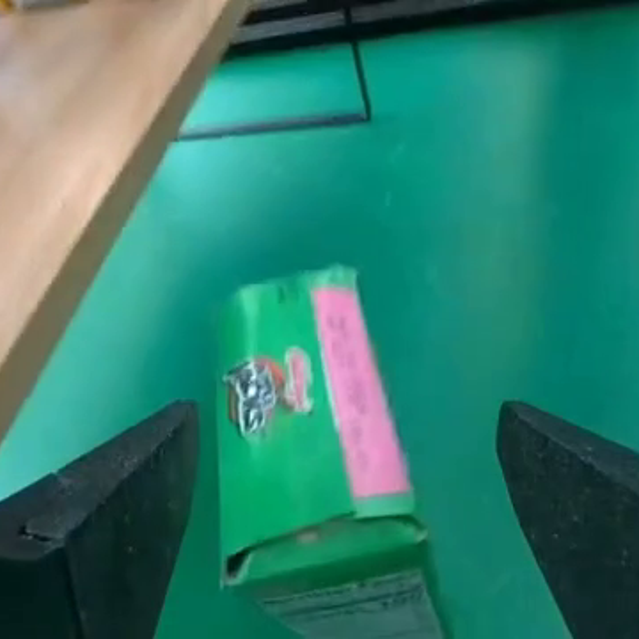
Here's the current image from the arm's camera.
Up or down relative to the camera picture to get the arm pointing at the green box @ (322,526)? Answer in JSON. -> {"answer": "down"}
Sideways, where's the green box @ (322,526) compared to the fingertips (centimeters)? Answer in JSON. Positive means right. -> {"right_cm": -0.6}
